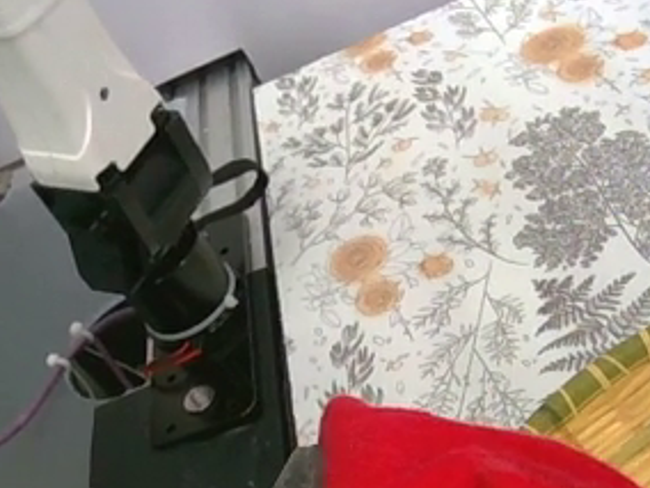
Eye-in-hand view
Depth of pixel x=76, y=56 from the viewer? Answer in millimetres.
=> 444 millimetres
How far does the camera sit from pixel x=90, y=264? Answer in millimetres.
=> 510 millimetres
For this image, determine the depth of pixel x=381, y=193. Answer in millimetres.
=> 604 millimetres
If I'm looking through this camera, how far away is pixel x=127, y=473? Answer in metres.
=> 0.511 metres
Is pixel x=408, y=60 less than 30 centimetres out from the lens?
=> No
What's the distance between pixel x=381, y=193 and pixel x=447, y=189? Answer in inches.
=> 1.9 inches
